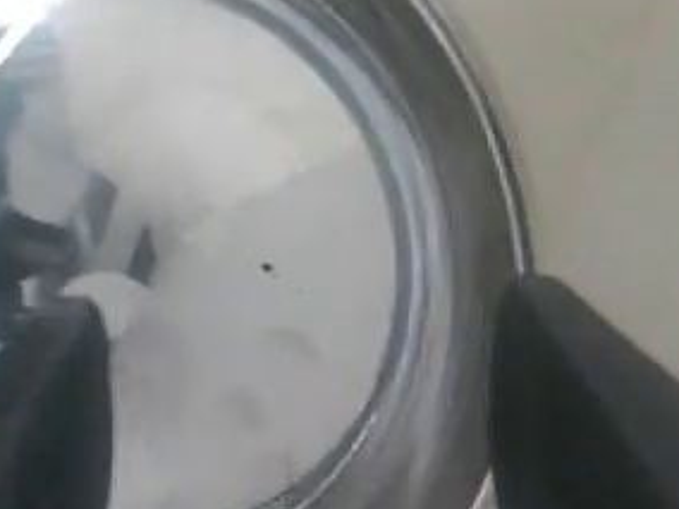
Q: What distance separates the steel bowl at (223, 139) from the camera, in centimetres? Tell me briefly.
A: From the viewpoint of this photo, the steel bowl at (223, 139) is 23.2 cm away.
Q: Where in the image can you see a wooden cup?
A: I can't spot any wooden cup.
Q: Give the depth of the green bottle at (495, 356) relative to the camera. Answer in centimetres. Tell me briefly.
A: I can't spot any green bottle.
